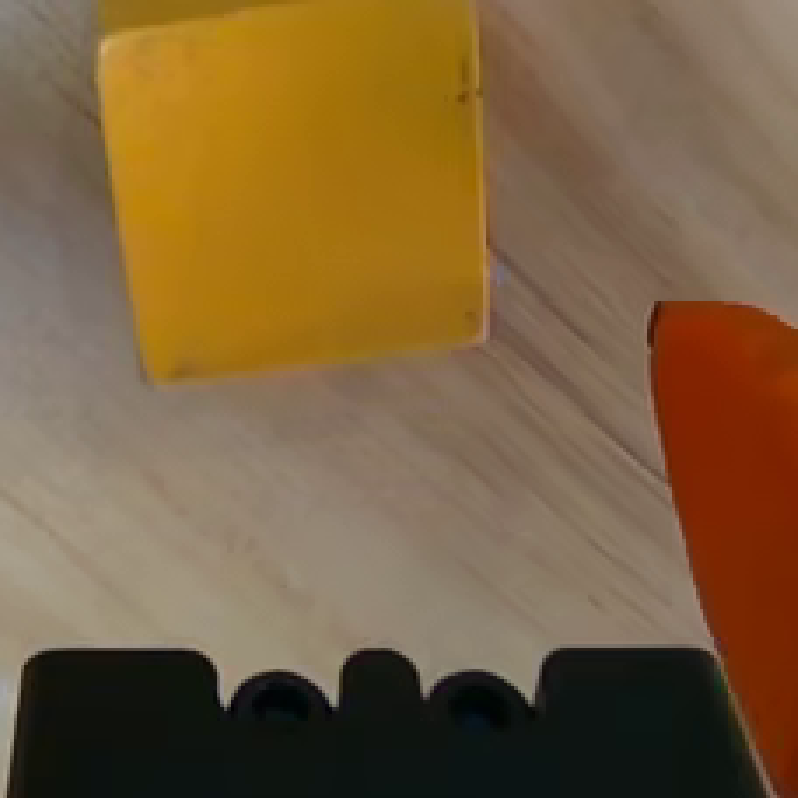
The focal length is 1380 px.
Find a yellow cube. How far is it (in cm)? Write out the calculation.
Position in the image: (288, 78)
Edge pixels: (112, 172), (477, 129)
Apparent size = sqrt((477 - 112)^2 + (172 - 129)^2) = 368 px
Real size: about 3.7 cm
Distance from the camera = focal length * real size / apparent size = 1380 * 3.7 / 368 = 13.9 cm
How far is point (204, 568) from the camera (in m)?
0.207
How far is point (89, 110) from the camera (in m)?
0.177
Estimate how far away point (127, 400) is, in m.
0.195
